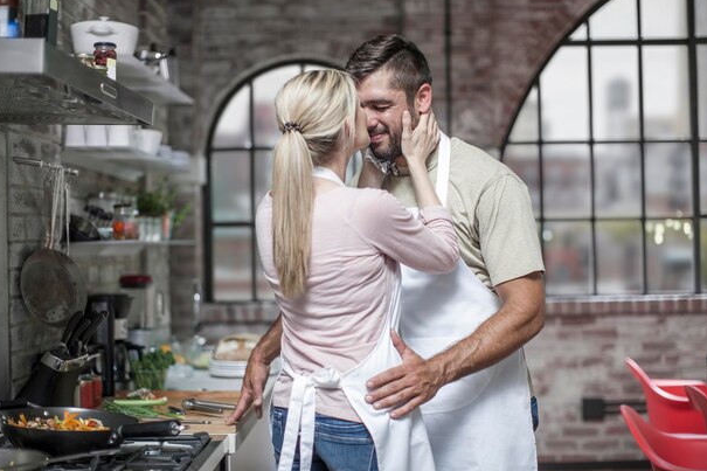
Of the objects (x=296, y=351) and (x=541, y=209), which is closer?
(x=296, y=351)

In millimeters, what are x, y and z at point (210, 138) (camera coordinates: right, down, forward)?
(-904, -615, 6296)

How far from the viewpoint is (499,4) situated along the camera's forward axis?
20.1ft

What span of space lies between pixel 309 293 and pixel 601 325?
14.4 ft

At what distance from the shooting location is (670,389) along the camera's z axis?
166 inches

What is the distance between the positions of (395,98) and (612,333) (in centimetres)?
408

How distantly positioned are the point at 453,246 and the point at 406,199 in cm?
42

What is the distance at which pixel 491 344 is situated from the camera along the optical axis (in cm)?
221

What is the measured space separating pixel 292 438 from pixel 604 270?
467cm

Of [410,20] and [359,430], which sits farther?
[410,20]

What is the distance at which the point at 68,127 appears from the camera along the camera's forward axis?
12.0 ft

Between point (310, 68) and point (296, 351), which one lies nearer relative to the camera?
point (296, 351)

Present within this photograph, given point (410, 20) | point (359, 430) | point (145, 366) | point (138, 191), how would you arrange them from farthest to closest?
point (410, 20) → point (138, 191) → point (145, 366) → point (359, 430)

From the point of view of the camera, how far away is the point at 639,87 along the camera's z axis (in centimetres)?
639

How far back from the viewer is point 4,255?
9.85 feet

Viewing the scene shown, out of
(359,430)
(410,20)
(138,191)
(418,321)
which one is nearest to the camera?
(359,430)

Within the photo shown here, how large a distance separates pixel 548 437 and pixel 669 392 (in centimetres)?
196

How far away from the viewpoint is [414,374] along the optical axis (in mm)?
2091

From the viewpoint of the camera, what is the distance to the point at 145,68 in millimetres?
3997

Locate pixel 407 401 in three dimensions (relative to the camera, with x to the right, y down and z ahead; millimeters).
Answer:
(114, 350, 2097)

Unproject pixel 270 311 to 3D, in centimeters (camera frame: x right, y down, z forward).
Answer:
(-51, 47, 610)

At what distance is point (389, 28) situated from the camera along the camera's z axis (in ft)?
20.1

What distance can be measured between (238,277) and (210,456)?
3826 mm
